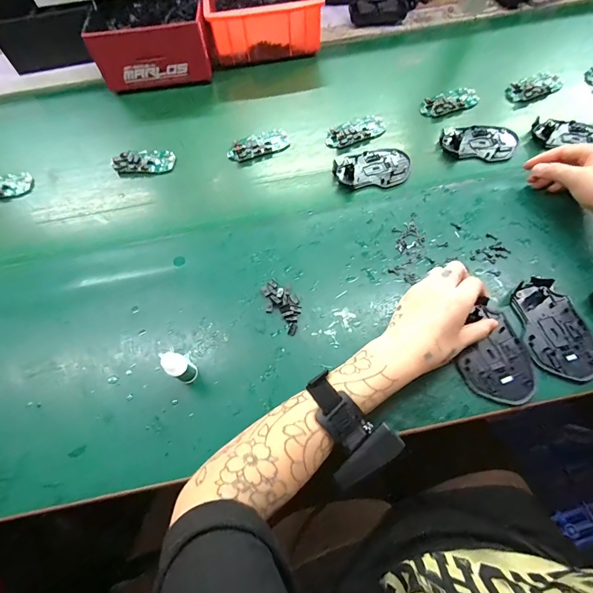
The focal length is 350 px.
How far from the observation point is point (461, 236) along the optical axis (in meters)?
0.454

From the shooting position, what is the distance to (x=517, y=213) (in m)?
0.466

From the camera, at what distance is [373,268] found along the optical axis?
0.438 meters

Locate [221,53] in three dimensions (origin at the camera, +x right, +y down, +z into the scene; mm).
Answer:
(-136, -439, 626)

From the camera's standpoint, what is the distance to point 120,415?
0.374 metres

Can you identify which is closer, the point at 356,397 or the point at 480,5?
the point at 356,397

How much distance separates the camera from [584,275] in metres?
0.423

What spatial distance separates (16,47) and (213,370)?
0.728m

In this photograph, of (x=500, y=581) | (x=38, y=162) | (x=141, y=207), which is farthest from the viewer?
(x=38, y=162)

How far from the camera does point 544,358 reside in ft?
1.240

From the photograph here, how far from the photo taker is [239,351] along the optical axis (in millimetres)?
399

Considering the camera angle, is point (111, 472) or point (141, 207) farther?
point (141, 207)

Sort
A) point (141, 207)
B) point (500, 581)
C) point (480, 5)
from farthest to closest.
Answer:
point (480, 5) → point (141, 207) → point (500, 581)

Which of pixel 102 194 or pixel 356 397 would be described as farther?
pixel 102 194

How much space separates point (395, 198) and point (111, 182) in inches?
16.92

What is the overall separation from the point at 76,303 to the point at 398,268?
16.11 inches

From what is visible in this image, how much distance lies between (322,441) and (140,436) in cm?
19.8

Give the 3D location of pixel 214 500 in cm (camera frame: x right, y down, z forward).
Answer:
(-6.3, 15.6, 26.5)

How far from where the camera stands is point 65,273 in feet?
1.497

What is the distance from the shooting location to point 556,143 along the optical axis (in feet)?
1.750

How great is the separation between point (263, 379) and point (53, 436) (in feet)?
0.754

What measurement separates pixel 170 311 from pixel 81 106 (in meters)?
0.486

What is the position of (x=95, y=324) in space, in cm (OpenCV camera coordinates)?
(-24.6, 3.5, 42.3)
